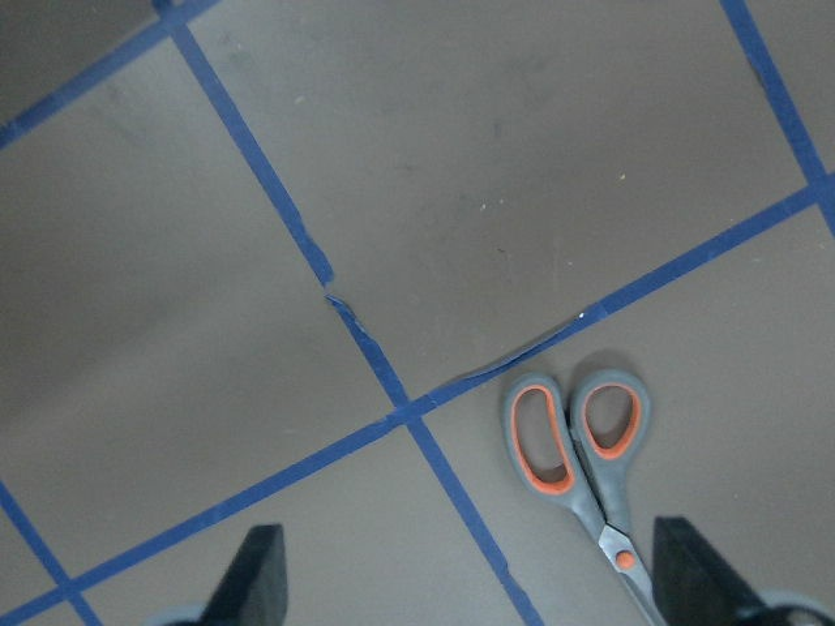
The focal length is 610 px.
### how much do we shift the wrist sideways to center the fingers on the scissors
7.1 cm to the right.

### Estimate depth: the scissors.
32.7 cm.

